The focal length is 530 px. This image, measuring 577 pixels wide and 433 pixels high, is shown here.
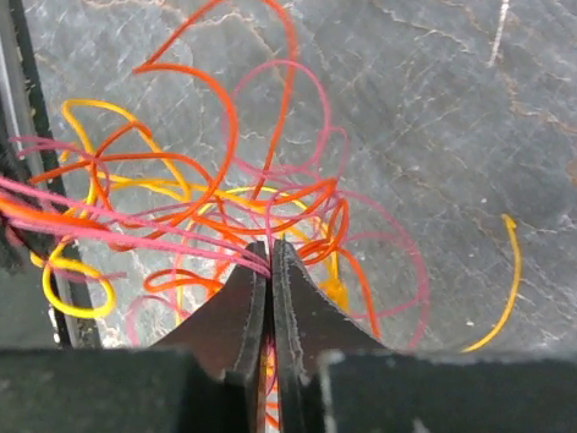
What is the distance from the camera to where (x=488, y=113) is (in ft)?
0.931

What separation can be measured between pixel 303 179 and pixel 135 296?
0.135 metres

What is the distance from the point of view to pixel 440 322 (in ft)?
0.902

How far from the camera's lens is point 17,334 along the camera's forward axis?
0.371 metres

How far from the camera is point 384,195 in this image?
0.297 metres

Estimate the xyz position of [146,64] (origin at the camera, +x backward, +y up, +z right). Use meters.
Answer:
(-0.377, 0.111, -0.104)

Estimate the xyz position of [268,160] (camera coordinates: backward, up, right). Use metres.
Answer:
(-0.321, 0.034, -0.012)

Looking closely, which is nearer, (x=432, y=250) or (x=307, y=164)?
(x=432, y=250)

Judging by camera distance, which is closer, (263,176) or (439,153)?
(439,153)

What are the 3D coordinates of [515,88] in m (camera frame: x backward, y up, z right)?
(-0.281, 0.068, 0.121)

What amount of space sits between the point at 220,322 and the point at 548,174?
0.232 metres

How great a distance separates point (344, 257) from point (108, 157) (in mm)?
183

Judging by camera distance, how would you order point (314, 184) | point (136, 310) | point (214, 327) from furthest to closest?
1. point (136, 310)
2. point (314, 184)
3. point (214, 327)

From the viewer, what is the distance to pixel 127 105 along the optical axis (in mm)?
376

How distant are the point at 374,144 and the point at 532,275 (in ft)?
0.352

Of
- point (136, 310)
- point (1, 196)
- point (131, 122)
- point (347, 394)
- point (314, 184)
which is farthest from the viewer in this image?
point (131, 122)

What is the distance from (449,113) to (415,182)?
0.043 m

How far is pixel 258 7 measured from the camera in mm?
350

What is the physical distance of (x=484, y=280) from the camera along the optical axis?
0.271 meters

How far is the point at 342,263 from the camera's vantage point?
0.299 m

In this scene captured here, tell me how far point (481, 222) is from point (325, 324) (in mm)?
210

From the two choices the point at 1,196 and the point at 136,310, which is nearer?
the point at 1,196

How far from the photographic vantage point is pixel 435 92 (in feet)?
0.972
